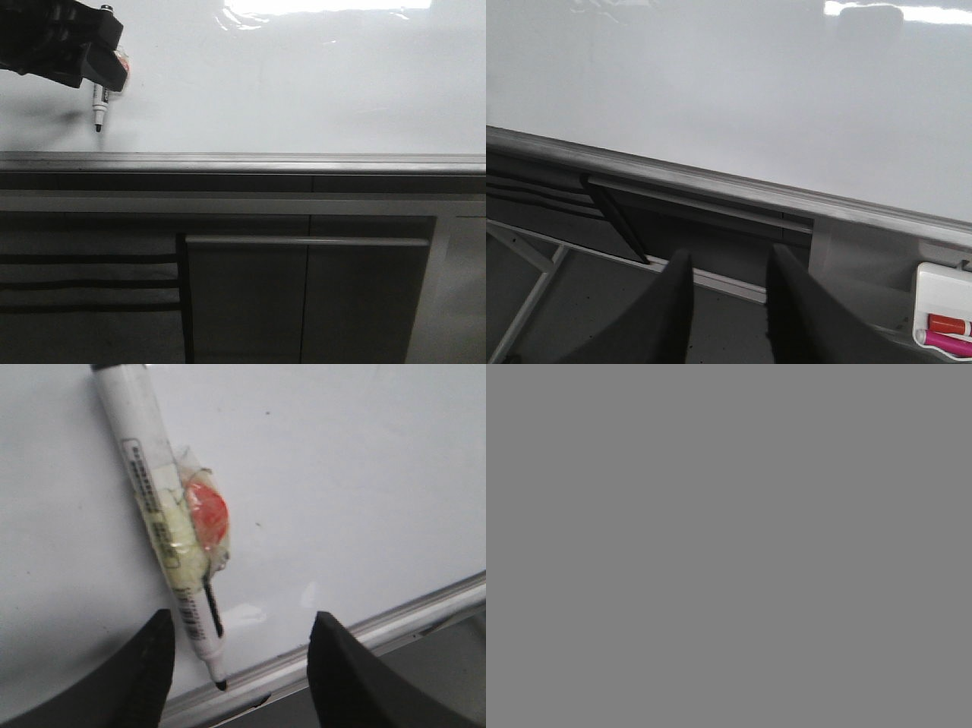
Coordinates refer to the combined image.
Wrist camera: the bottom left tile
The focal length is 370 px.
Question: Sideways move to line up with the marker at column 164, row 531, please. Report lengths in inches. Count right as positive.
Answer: -1.0

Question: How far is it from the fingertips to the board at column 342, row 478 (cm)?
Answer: 8.9

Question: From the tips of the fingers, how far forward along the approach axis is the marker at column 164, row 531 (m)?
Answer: 0.019

